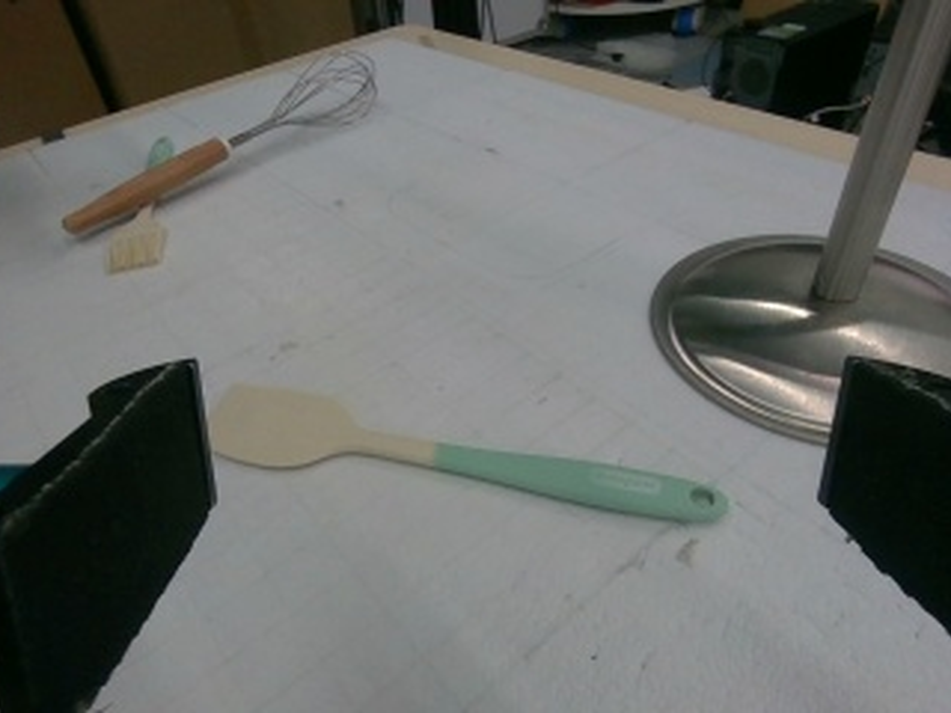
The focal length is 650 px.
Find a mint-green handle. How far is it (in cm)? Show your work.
Pixel: (631, 491)
Edges: (433, 458), (727, 507)
Size in the image = √((727 - 433)² + (507 - 458)²) = 298 px
Physical size ≈ 10.5 cm
Distance = focal length × physical size / size in the image = 650 × 10.5 / 298 = 22.9 cm
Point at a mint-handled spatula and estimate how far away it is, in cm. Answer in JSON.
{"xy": [277, 426], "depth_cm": 27.5}
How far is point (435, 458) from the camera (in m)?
0.250
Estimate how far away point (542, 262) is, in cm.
34.9
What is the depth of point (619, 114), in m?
0.490
